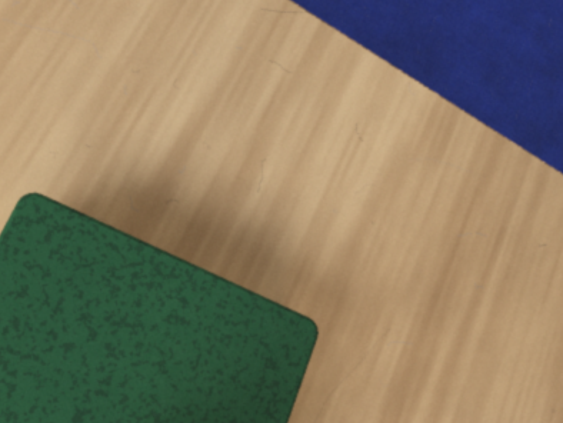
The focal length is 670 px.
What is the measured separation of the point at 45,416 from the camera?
0.439 feet

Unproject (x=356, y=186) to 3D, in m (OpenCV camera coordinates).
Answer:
(0.023, -0.008, 0.206)

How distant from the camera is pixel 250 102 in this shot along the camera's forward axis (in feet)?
0.659

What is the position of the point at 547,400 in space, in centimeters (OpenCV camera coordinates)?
(8.3, 5.9, 21.1)

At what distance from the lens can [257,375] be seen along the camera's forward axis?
0.151m

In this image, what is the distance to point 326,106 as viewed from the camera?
8.24 inches

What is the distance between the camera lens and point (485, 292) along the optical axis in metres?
0.213

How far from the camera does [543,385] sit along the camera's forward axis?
0.212 metres

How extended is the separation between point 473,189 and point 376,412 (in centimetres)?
7.9

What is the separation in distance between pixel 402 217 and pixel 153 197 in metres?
0.077

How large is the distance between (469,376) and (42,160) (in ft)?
0.454

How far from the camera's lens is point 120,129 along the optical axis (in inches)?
7.29

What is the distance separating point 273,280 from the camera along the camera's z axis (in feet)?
0.623
